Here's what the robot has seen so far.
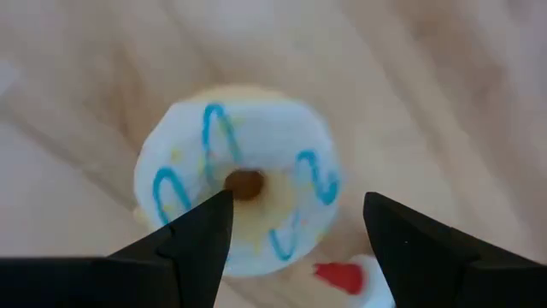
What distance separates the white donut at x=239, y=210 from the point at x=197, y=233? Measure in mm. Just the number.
48

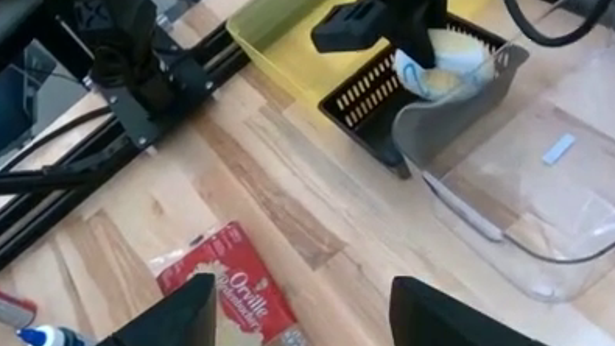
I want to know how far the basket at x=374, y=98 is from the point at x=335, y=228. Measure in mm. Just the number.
140

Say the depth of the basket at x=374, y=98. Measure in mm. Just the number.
532

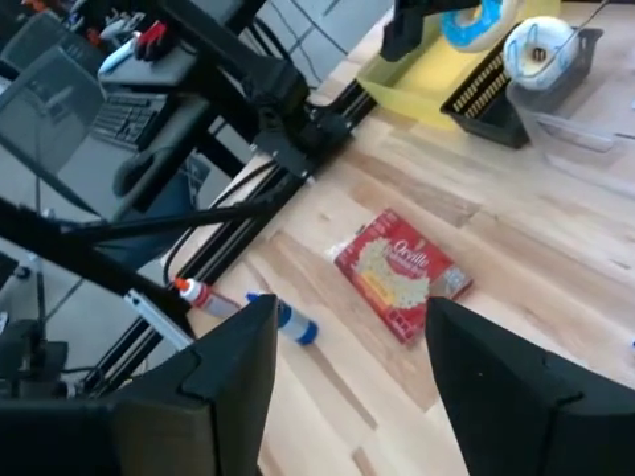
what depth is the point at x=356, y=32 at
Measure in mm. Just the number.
2611

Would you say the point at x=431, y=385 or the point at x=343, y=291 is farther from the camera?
point at x=343, y=291

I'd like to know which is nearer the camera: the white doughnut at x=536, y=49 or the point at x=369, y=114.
white doughnut at x=536, y=49

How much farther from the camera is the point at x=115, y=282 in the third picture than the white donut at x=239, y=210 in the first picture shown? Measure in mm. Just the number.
514

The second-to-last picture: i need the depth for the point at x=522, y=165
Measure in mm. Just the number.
466

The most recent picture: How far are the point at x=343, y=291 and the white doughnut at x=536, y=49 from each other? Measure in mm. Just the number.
374

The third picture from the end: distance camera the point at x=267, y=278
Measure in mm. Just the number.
157

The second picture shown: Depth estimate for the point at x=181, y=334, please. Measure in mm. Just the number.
73

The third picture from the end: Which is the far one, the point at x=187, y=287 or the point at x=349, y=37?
point at x=349, y=37

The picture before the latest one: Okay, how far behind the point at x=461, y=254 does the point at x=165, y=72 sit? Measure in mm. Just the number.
172

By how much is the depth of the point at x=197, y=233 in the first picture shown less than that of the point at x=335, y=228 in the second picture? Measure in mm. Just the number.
421

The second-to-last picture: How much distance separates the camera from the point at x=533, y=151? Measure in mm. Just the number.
470

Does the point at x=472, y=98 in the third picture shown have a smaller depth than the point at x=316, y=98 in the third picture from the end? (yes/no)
No.

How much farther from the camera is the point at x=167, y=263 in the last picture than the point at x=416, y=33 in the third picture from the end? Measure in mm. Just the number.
692

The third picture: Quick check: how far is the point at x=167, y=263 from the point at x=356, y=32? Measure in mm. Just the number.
2270

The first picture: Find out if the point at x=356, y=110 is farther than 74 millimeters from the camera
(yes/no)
Yes.

